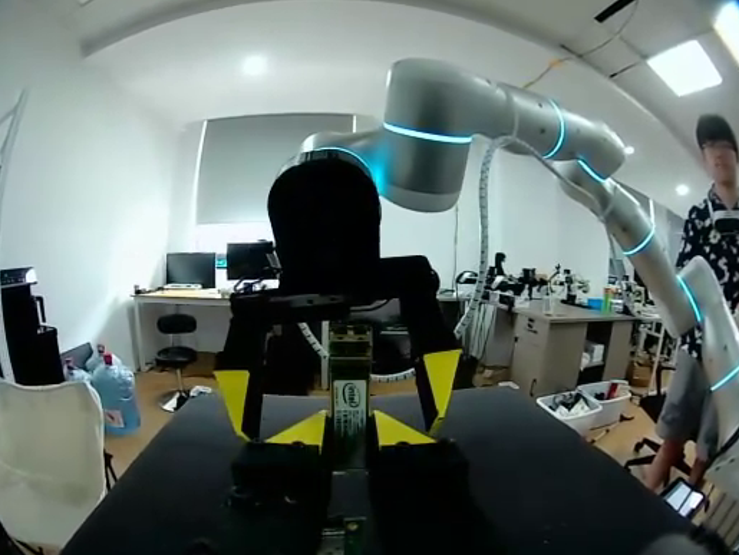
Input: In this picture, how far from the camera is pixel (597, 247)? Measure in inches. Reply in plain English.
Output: The estimated depth of pixel (597, 247) from the camera is 93.7 inches.
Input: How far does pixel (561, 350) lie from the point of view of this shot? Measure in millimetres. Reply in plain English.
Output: The camera sees pixel (561, 350) at a depth of 1612 millimetres.
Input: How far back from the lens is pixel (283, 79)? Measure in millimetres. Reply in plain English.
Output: From where the picture was taken, pixel (283, 79) is about 2125 millimetres away.
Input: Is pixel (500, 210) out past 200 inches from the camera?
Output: Nope.
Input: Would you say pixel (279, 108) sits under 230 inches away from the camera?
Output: Yep.
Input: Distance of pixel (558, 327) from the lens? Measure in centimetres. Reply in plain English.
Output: The distance between the lens and pixel (558, 327) is 159.8 centimetres.
